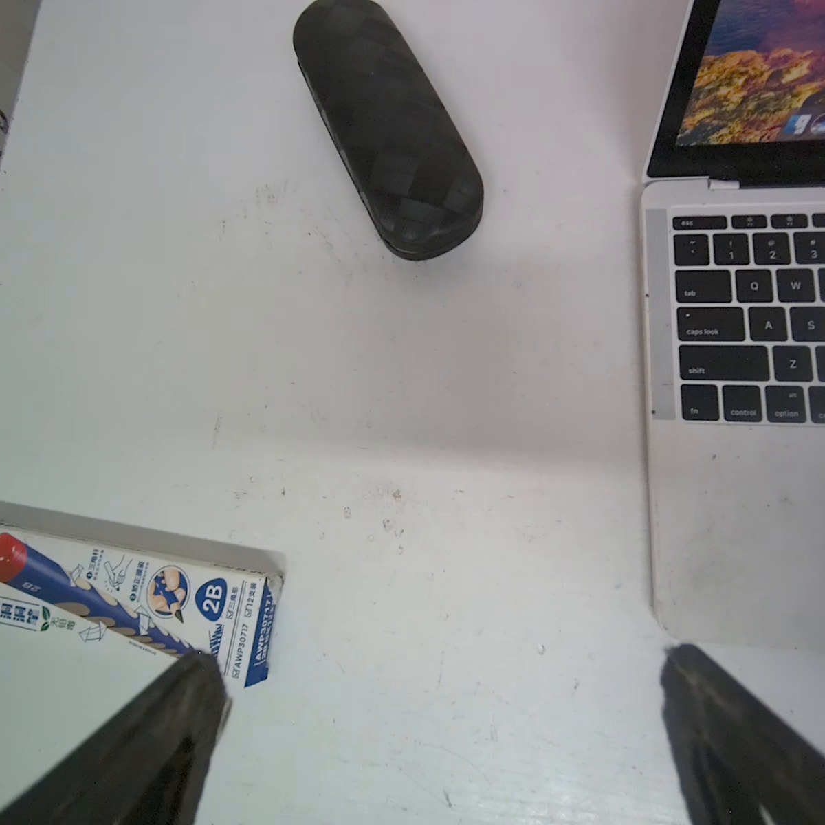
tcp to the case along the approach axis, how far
214 millimetres along the approach axis.
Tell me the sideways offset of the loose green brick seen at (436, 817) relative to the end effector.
I can't spot any loose green brick.
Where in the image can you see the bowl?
No bowl in view, so I can't say.
